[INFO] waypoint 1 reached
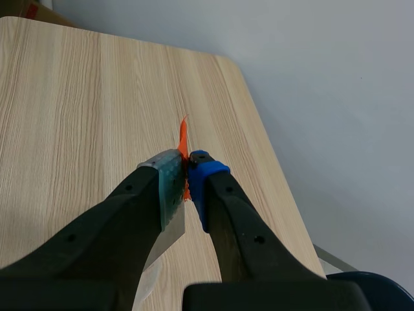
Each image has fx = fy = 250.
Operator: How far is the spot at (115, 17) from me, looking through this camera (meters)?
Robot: Roughly 0.830 meters.
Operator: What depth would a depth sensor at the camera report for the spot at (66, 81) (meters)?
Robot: Roughly 0.511 meters.
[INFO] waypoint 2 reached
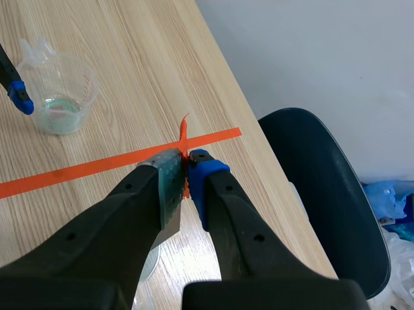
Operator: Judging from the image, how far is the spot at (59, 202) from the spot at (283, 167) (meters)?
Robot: Roughly 0.444 meters.
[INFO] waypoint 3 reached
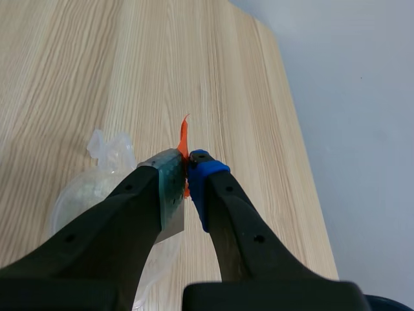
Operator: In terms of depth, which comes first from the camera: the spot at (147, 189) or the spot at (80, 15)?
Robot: The spot at (147, 189).
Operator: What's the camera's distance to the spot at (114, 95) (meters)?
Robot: Roughly 0.323 meters.
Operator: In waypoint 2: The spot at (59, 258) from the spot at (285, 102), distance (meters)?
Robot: Roughly 1.236 meters.
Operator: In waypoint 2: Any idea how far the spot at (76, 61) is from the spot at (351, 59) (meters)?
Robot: Roughly 0.974 meters.
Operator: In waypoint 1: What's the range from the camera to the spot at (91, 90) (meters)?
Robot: Roughly 0.521 meters.
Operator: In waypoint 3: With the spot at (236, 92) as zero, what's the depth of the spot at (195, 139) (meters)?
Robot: Roughly -0.103 meters.
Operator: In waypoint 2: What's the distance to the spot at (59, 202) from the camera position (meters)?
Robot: Roughly 0.339 meters.
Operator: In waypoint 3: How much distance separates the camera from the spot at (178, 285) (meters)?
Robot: Roughly 0.267 meters.
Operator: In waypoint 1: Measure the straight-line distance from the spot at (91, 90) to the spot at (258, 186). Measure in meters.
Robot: Roughly 0.405 meters.
